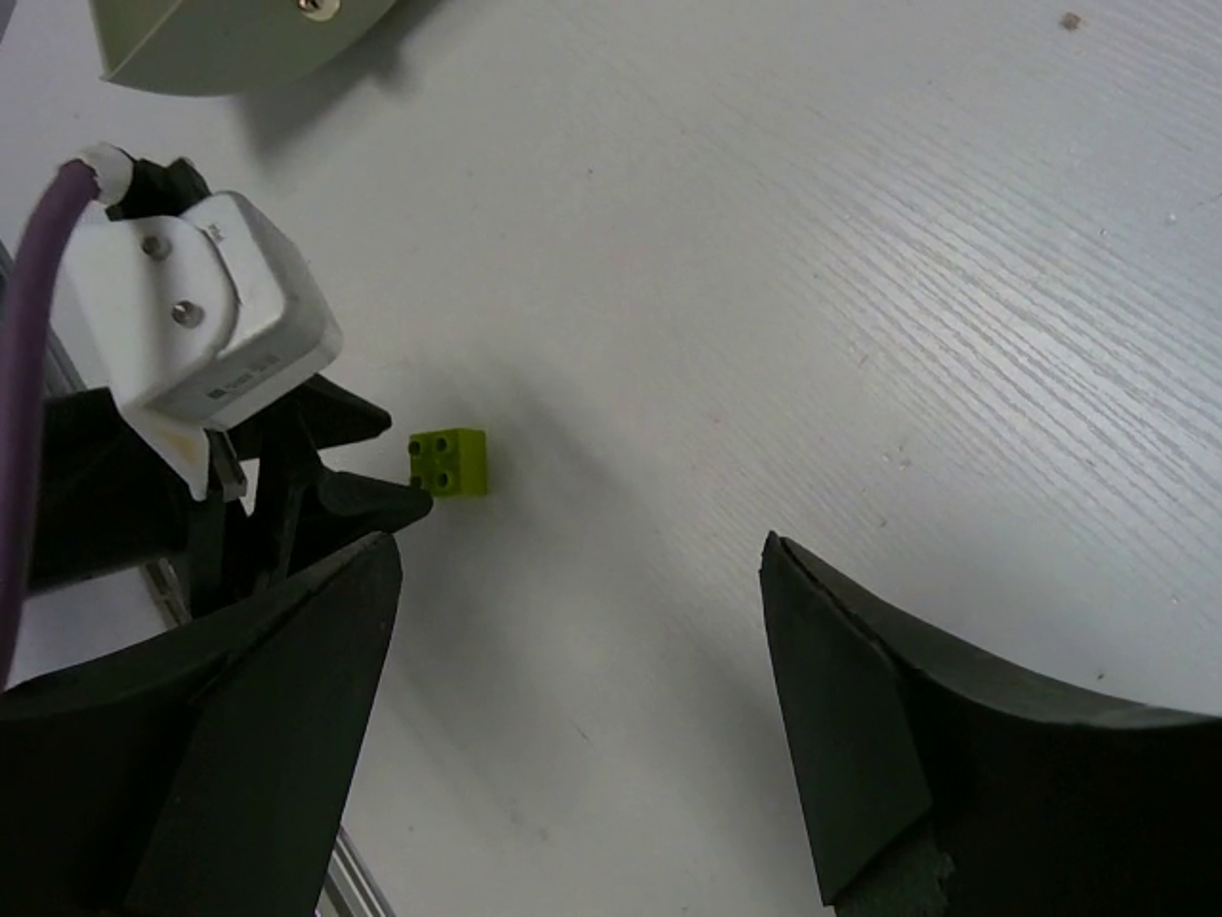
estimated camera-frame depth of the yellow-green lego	34.8cm
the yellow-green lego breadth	3.6cm
